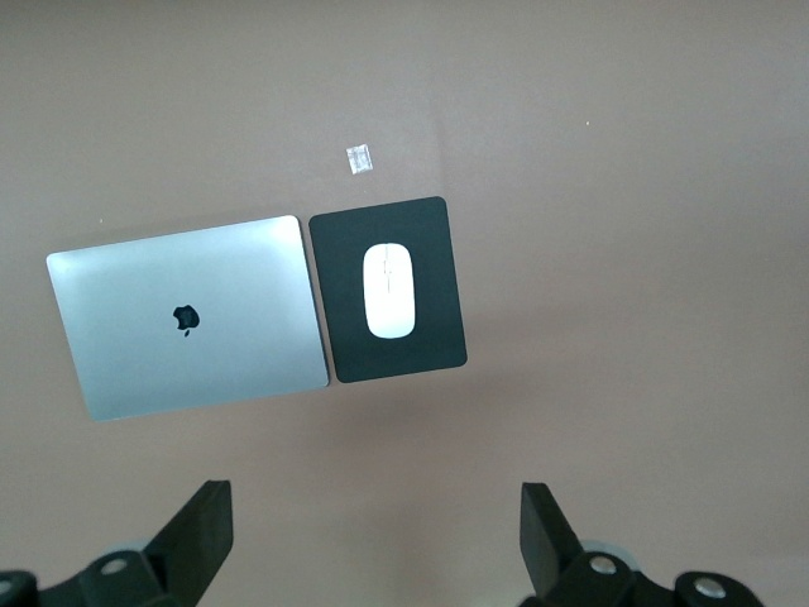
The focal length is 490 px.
position of the mouse wrt camera, x right, y down, z forward, units cm? (-2.0, -2.1, 57.5)
Where in 3D space is the laptop, relative to the camera? Use the camera axes x right, y down, z forward and give the answer in cm. (-26.4, 0.8, 58.8)
